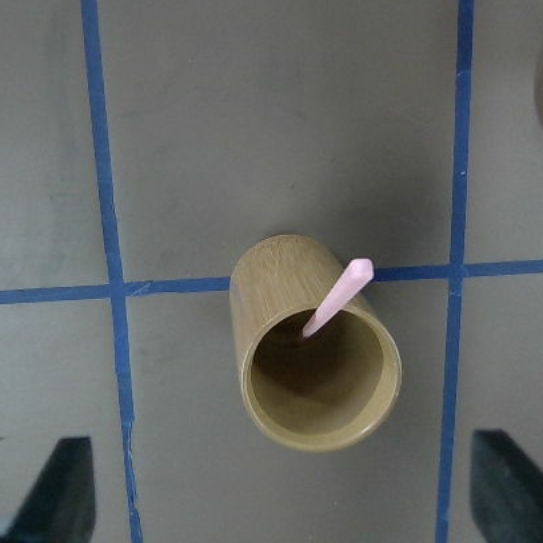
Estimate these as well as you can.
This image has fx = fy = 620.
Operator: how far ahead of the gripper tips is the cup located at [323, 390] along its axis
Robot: Around 20.0 centimetres forward.
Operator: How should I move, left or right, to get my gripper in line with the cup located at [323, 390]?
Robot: My answer: right.
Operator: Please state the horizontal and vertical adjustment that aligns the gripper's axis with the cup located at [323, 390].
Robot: Move the gripper 4.1 centimetres right and 6.3 centimetres down.
